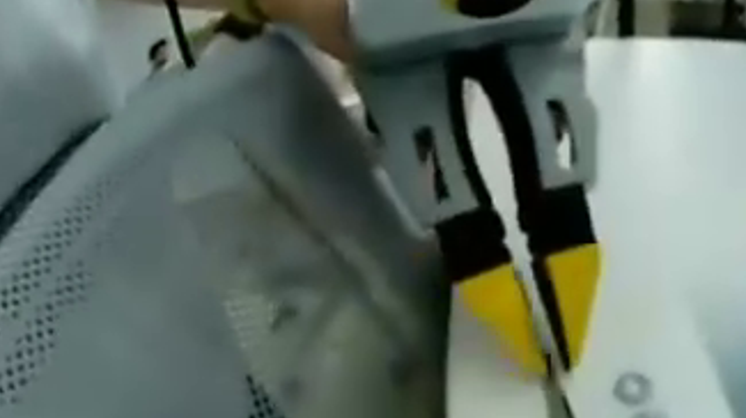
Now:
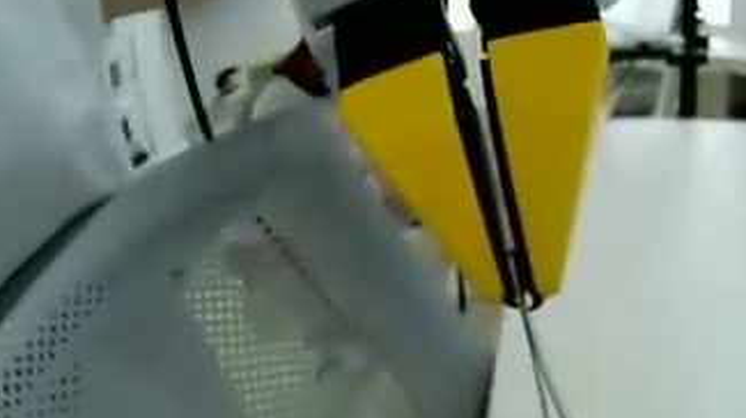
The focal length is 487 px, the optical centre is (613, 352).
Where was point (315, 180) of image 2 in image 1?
[290, 94]
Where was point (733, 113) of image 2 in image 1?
[673, 32]
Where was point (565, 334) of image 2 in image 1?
hidden
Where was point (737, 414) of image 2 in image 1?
[679, 272]
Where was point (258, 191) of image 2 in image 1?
[240, 106]
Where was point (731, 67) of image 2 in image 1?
out of view
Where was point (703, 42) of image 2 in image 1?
out of view
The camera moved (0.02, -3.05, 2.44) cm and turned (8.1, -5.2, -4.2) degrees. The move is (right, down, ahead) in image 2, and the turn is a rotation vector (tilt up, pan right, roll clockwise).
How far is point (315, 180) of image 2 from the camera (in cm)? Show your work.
Same point in image 1: (290, 94)
Lens distortion: too large to triangulate
Estimated depth ≈ 16.1 cm
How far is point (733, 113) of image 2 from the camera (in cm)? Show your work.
Same point in image 1: (673, 32)
Lens distortion: too large to triangulate
Estimated depth ≈ 231.0 cm
